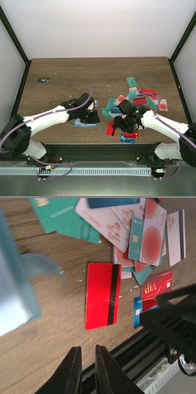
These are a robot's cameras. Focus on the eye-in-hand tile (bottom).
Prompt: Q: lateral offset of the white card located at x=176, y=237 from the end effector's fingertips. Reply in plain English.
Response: Probably 0.154 m to the right.

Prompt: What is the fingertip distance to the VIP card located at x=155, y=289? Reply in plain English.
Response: The gap is 0.217 m.

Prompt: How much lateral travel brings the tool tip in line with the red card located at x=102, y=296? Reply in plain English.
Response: Roughly 0.019 m to the right for the red card located at x=102, y=296.

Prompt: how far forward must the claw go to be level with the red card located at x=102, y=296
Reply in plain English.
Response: 0.119 m along the approach axis.

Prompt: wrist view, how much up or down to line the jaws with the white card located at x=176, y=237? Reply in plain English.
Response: Nudge it 0.051 m up.

